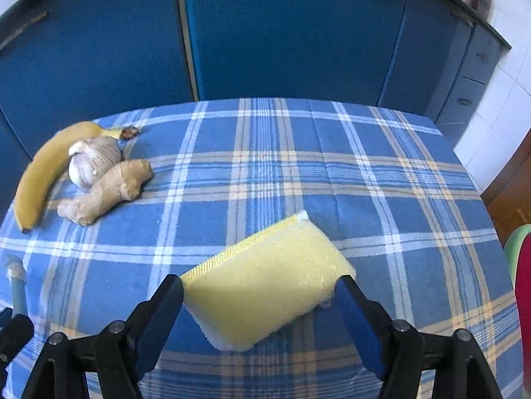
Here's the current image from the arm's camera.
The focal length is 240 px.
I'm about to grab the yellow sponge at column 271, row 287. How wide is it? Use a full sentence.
From the image, the width of the yellow sponge at column 271, row 287 is estimated at 2.1 inches.
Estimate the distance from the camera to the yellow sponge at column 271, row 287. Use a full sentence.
The distance between the lens and the yellow sponge at column 271, row 287 is 4.7 inches.
